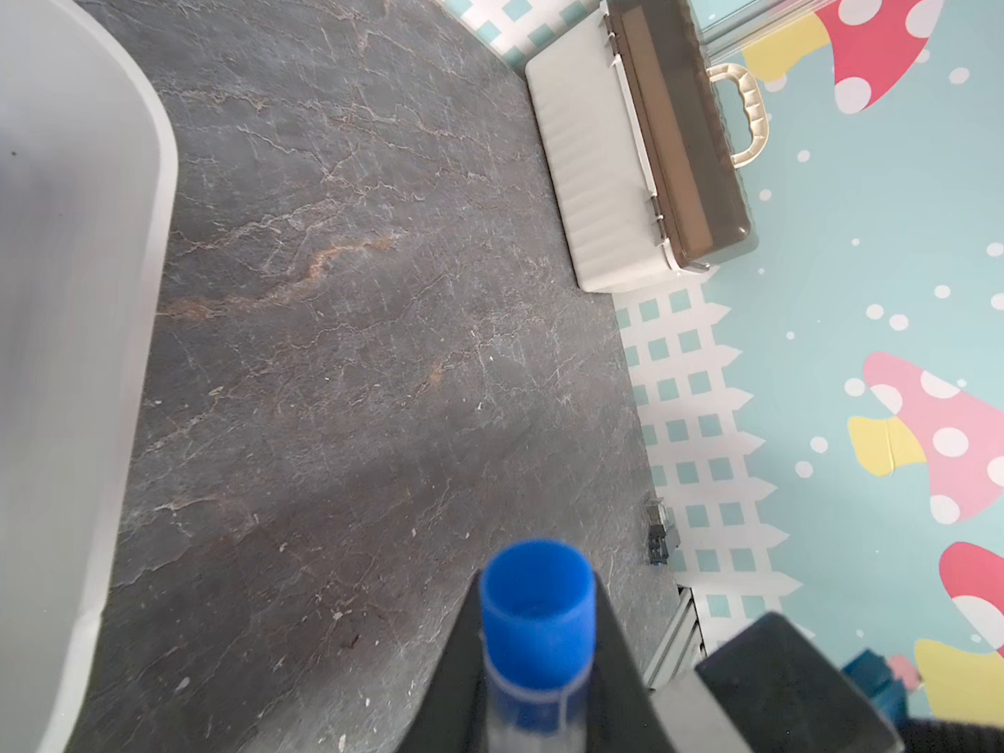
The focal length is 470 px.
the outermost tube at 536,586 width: 1.6 cm
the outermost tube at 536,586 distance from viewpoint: 6.7 cm
